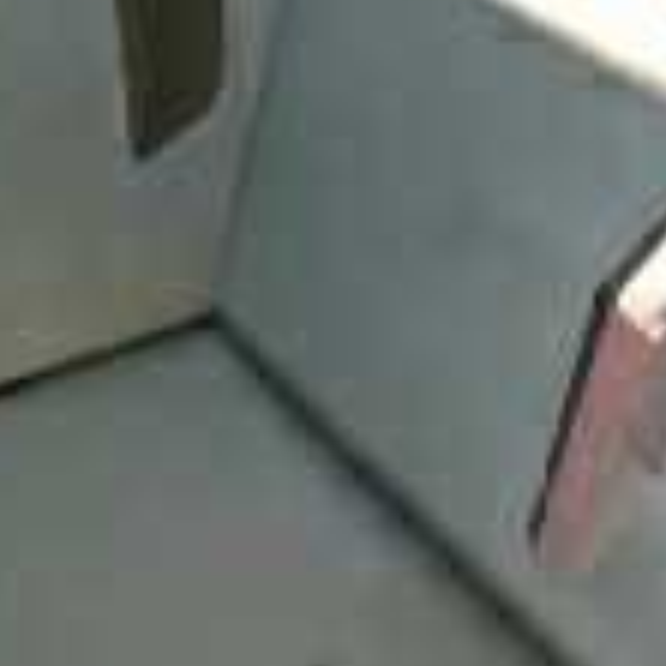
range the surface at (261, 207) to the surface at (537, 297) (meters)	0.167
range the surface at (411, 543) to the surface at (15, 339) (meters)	0.205
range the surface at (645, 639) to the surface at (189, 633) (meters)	0.192
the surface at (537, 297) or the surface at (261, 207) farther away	surface at (261, 207)
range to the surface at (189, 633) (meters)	0.372
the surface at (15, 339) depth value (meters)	0.451
